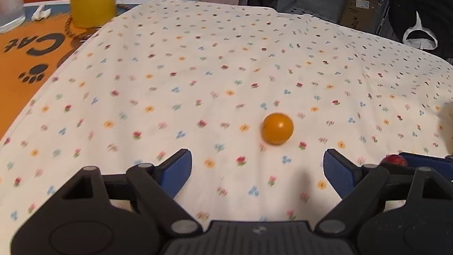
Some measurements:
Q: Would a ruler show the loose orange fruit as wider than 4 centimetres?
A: No
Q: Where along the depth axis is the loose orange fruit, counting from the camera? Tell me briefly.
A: I'd estimate 19.9 centimetres.
